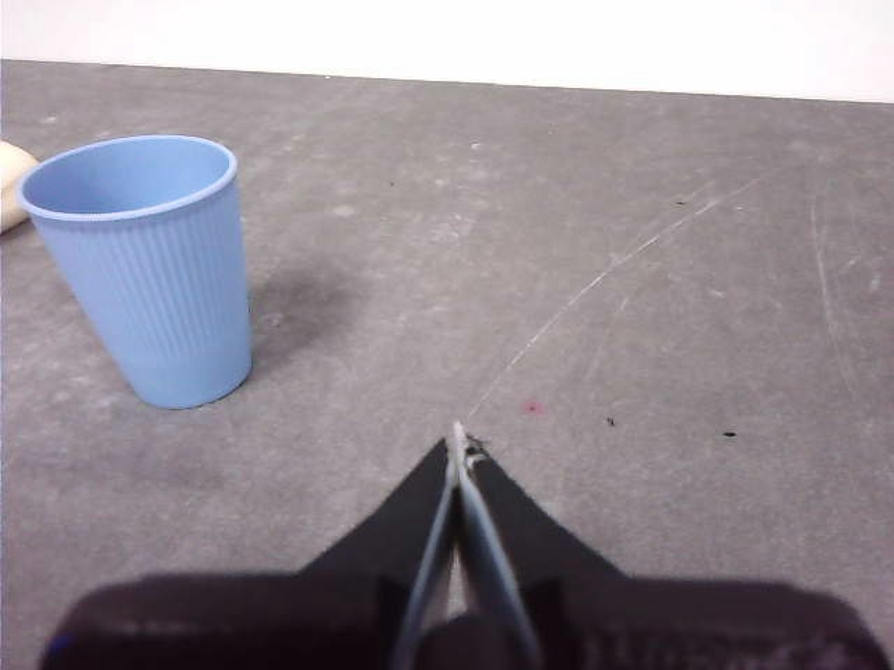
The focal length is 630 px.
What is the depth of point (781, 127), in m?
0.597
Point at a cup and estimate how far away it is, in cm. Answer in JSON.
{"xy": [134, 215], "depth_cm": 22.9}
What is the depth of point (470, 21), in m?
0.668
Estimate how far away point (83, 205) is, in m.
0.286
